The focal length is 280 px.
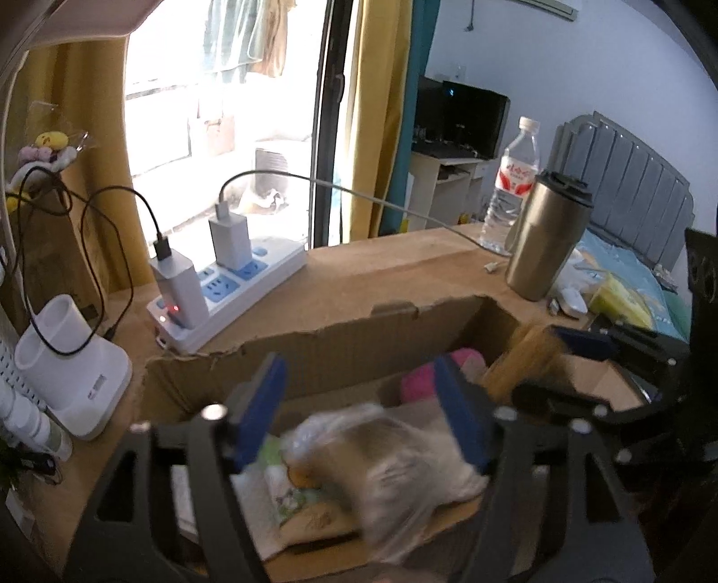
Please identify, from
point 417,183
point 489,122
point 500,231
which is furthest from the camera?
point 489,122

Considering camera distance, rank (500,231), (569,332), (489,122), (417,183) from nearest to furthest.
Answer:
(569,332), (500,231), (417,183), (489,122)

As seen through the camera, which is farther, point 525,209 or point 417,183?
point 417,183

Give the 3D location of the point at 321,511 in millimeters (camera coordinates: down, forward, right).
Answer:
(118, 111, -19)

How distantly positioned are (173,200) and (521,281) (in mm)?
1870

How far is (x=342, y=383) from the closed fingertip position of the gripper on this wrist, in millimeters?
82

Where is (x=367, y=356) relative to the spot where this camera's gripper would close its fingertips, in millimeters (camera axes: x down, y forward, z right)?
(13, 63, 7)

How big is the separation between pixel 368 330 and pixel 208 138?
1.661 m

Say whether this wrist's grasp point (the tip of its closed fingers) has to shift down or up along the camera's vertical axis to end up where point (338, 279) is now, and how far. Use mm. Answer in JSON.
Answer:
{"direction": "up", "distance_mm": 48}

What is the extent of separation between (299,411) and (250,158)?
1.672 meters

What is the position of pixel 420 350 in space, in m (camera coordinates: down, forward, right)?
(0.049, 0.215, 0.051)

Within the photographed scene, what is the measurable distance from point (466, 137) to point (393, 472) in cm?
181.3

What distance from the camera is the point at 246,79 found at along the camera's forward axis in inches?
40.26

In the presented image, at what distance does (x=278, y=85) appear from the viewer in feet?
3.573

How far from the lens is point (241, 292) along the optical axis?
25.0 cm

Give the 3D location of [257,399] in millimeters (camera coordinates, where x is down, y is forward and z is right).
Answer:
(36, 82, -33)

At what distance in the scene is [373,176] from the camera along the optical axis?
2.852 feet

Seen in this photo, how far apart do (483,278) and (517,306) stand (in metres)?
0.064

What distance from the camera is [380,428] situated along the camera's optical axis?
0.135m

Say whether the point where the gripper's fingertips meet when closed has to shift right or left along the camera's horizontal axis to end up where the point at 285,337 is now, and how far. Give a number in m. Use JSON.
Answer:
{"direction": "left", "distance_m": 0.042}

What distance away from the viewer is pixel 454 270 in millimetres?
360

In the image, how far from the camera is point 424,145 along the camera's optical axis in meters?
1.184

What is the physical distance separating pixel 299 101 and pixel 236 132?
40.7 cm

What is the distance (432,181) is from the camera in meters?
1.099

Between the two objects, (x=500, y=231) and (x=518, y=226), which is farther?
(x=500, y=231)

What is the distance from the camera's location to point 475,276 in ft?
1.160

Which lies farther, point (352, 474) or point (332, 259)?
point (332, 259)
